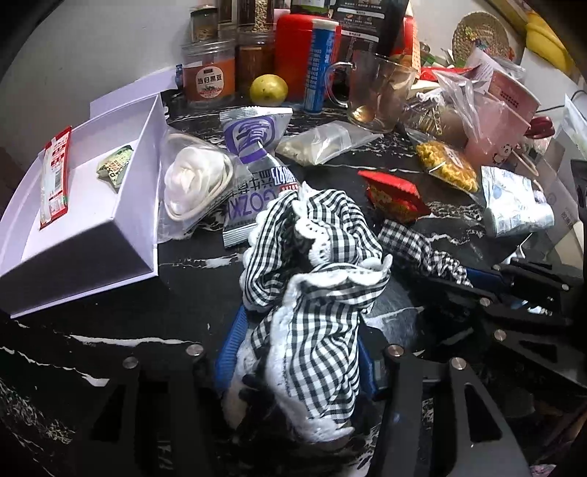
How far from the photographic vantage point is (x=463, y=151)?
0.25 m

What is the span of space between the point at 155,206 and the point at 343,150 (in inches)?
6.51

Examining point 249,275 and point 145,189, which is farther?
point 145,189

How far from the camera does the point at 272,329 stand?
0.07 m

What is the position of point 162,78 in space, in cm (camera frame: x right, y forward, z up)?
(-27.7, 31.6, 36.2)

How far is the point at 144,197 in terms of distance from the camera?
0.441ft

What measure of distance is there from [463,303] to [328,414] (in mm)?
98

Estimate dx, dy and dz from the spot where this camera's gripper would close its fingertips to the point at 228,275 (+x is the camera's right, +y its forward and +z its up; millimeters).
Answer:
(-40, 8, 18)

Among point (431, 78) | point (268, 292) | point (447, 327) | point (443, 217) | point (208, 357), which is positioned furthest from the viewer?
point (431, 78)

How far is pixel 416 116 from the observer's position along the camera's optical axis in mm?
241

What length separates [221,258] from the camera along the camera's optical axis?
0.14m

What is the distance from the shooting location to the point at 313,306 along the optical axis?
0.08m

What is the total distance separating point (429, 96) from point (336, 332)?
31.5 centimetres

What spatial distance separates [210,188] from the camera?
5.59 inches

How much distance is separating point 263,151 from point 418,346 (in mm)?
168

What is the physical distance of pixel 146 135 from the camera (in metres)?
0.14

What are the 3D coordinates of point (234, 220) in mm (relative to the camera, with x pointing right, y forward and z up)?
(-39, 148, 19)

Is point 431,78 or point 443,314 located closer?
point 443,314

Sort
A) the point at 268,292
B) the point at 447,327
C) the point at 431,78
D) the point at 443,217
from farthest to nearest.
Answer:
1. the point at 431,78
2. the point at 443,217
3. the point at 447,327
4. the point at 268,292

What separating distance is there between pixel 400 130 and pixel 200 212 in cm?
31.0

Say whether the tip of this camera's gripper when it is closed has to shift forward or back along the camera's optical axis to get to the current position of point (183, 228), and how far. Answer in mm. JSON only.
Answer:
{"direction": "forward", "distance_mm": 21}

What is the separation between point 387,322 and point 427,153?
0.21m

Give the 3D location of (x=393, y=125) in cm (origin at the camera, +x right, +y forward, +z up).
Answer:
(14.3, 26.3, 17.5)

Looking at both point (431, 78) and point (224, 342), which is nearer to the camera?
point (224, 342)

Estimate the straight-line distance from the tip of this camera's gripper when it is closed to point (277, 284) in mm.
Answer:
36

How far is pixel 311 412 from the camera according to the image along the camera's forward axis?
0.06 metres

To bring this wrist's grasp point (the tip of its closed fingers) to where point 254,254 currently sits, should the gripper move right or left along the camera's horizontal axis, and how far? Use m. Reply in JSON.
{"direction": "left", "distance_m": 0.018}
